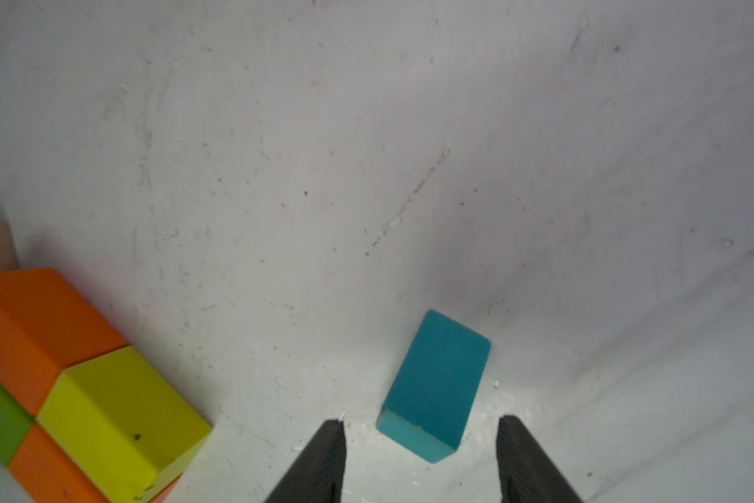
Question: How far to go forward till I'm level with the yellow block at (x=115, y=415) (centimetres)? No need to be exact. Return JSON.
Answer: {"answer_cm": 3}

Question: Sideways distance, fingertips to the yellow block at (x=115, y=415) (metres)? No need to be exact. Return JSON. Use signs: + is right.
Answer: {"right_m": -0.13}

